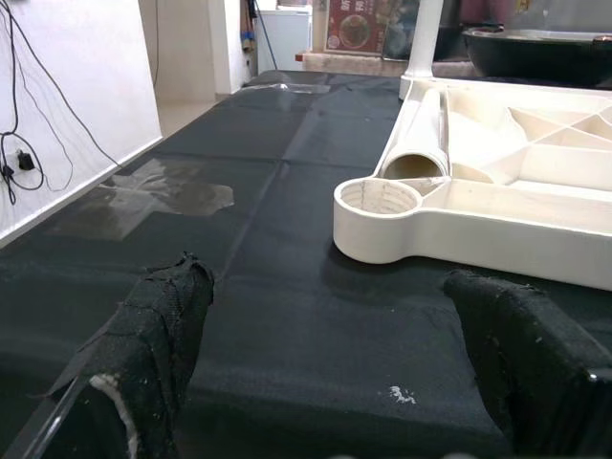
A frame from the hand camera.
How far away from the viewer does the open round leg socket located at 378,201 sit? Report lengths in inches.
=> It's 10.3 inches away.
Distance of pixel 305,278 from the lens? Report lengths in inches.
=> About 9.0 inches from the camera.
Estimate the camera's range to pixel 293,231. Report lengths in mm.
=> I'd say 274 millimeters.
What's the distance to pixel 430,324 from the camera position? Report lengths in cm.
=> About 19.8 centimeters from the camera.
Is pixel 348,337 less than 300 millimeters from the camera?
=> yes
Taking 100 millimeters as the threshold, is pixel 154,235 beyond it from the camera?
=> yes
